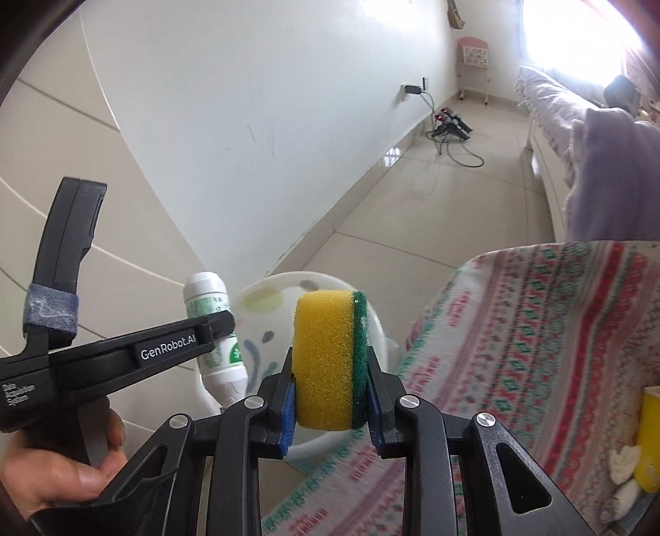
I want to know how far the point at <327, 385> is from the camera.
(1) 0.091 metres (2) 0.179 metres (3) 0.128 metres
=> 1
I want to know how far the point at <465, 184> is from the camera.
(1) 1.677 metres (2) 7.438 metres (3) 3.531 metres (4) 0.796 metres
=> 4
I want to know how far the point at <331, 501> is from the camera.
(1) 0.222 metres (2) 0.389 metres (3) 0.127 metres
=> 3
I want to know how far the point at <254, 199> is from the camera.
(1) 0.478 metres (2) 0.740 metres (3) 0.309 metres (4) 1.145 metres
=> 1
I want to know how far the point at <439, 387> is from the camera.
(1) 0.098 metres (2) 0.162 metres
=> 2
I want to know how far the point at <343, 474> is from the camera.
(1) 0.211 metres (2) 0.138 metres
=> 2
